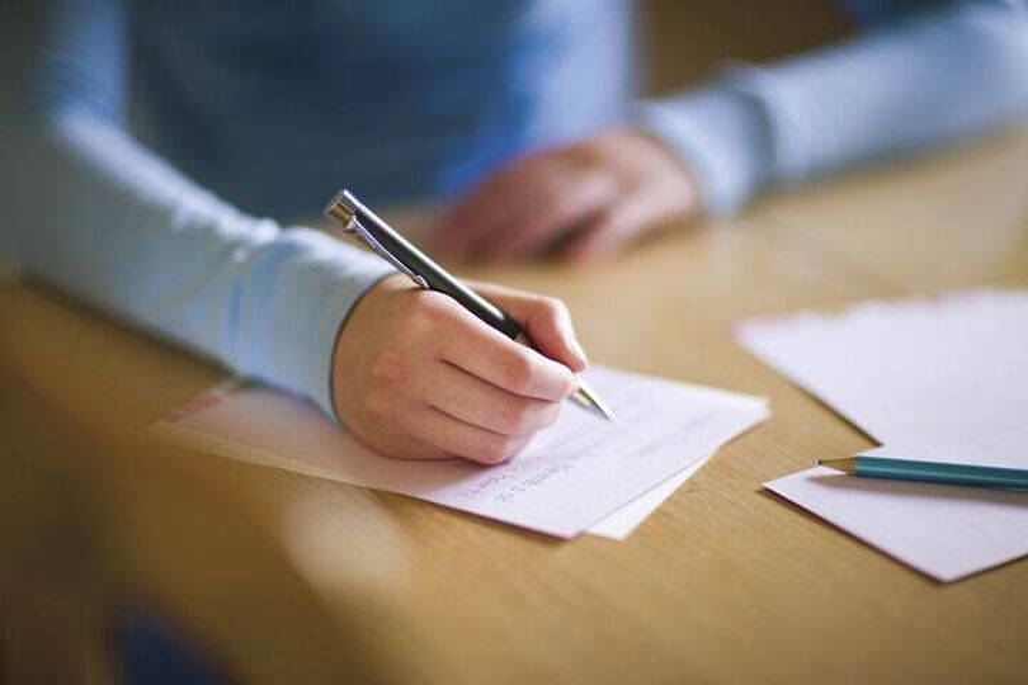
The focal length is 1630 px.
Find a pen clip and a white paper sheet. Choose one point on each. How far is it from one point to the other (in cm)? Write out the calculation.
Pen clip: at (383, 251), depth ≈ 56.5 cm
White paper sheet: at (503, 491), depth ≈ 56.3 cm
Difference in the image plane ≈ 9.3 cm
Depth difference = 56.5 - 56.3 = 0.2 cm
Distance = √(difference in the image plane² + depth difference²) = √(9.3² + 0.2²) = 9.3 cm
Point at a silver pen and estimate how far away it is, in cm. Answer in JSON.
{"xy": [436, 278], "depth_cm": 57.4}
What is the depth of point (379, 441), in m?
0.582
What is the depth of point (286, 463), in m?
0.580
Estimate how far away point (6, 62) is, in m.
0.772
